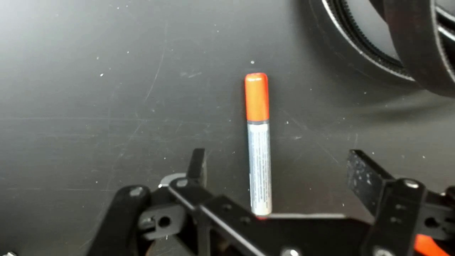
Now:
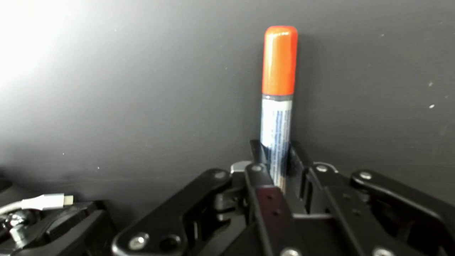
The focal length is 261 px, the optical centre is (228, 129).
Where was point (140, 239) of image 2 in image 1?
on the gripper
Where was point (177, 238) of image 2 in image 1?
on the gripper
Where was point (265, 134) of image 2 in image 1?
moved
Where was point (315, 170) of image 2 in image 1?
on the gripper
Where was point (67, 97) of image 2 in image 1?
out of view
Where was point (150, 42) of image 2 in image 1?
out of view
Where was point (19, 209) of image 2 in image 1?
out of view
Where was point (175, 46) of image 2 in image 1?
out of view
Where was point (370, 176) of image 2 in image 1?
on the gripper
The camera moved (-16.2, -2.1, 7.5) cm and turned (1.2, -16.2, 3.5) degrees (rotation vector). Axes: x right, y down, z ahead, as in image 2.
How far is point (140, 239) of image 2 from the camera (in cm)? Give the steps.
Same point in image 1: it moves with the camera, so can't triangulate
Estimated depth: about 8.3 cm
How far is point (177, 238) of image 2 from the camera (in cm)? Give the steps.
Same point in image 1: it moves with the camera, so can't triangulate
Estimated depth: about 8.5 cm
